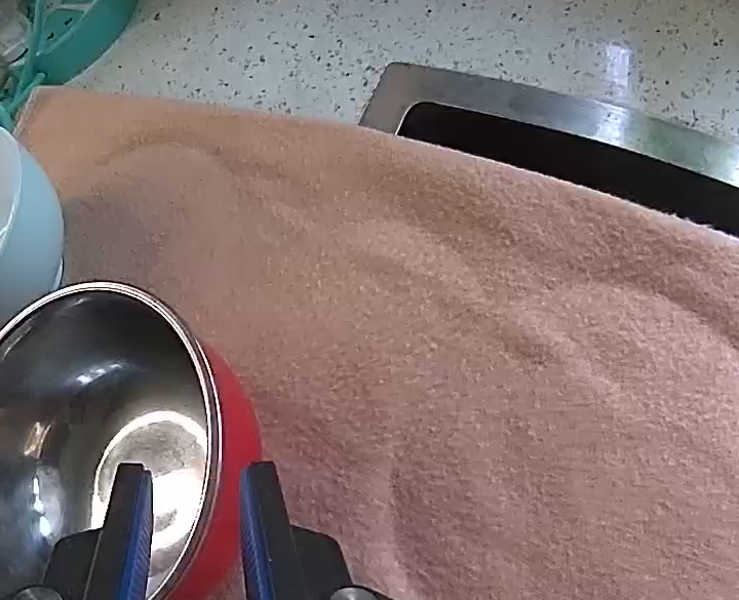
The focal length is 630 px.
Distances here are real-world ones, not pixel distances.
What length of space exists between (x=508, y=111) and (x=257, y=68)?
0.140m

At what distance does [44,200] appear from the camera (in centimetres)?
22.4

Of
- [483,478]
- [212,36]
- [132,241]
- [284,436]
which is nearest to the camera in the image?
[483,478]

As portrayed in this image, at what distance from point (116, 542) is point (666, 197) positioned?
227 millimetres

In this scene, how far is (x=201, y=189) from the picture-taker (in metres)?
0.257

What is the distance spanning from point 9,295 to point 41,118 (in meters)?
0.143

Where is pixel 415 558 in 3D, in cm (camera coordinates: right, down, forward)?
(1.7, 7.6, 17.8)

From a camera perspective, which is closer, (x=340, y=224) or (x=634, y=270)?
(x=634, y=270)

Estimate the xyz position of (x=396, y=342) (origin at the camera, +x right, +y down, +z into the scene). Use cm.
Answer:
(0.9, 1.3, 20.5)

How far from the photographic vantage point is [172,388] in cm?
19.7

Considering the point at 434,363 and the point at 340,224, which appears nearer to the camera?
the point at 434,363

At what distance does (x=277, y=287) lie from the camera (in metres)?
0.227

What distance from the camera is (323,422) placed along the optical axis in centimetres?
20.2

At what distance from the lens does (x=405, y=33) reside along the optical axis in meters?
0.299

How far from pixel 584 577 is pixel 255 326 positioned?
139mm

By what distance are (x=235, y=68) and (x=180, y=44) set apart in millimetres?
54

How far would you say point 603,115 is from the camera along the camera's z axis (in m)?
0.249

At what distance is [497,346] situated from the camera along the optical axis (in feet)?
0.642

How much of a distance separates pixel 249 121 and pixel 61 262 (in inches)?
3.94

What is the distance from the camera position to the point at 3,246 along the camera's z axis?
19.9 cm

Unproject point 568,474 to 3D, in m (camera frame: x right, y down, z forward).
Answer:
(0.060, 0.049, 0.174)

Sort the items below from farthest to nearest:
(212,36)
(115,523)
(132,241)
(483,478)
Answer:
(212,36) > (132,241) > (483,478) > (115,523)

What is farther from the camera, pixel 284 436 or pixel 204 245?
pixel 204 245
